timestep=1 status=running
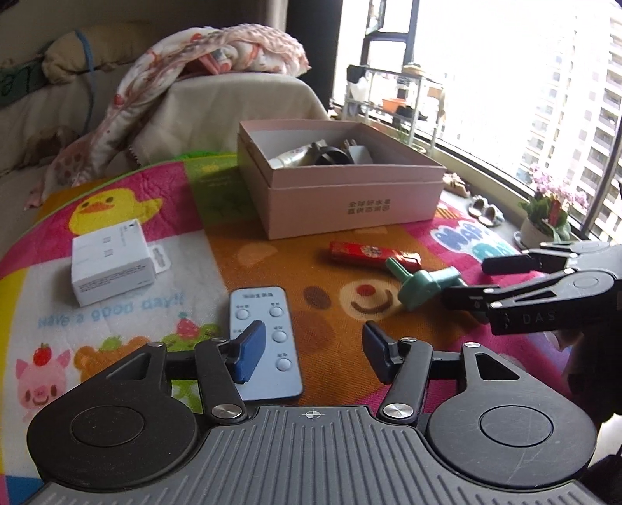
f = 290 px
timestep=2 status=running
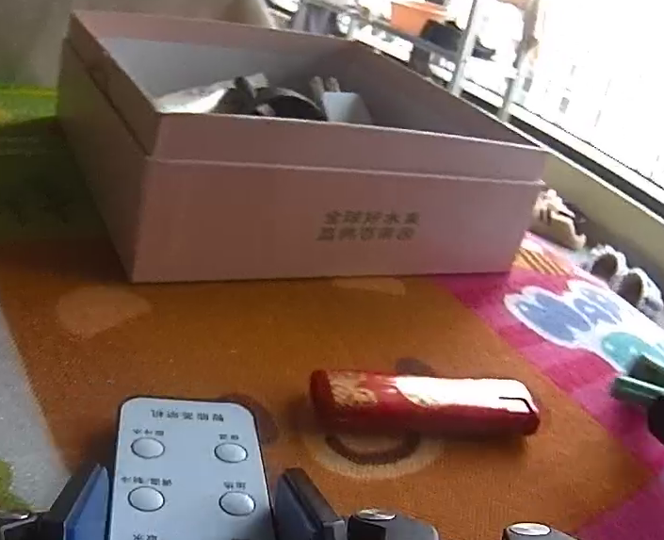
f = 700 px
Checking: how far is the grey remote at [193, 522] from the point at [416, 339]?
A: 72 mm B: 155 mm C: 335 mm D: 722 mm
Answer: B: 155 mm
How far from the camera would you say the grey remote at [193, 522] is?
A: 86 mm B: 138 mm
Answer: B: 138 mm
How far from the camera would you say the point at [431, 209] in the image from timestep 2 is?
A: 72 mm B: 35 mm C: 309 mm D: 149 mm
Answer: C: 309 mm
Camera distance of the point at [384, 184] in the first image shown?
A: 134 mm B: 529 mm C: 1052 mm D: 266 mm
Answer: D: 266 mm
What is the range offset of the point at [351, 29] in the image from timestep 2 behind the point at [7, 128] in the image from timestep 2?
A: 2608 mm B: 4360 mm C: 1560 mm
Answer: A: 2608 mm
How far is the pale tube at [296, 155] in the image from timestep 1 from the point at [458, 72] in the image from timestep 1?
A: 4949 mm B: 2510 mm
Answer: B: 2510 mm
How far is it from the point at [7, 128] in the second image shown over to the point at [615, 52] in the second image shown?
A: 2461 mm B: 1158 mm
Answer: A: 2461 mm
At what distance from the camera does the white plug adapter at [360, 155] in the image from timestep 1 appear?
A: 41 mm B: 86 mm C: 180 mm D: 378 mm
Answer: D: 378 mm
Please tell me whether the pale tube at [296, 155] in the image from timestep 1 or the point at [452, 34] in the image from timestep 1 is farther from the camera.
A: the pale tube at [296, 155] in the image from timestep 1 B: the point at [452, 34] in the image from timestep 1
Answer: B: the point at [452, 34] in the image from timestep 1
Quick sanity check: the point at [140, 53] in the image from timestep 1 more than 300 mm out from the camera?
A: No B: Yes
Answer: B: Yes
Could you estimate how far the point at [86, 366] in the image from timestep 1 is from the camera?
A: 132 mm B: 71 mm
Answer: A: 132 mm
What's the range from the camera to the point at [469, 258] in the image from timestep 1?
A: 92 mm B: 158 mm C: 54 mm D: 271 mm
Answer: D: 271 mm
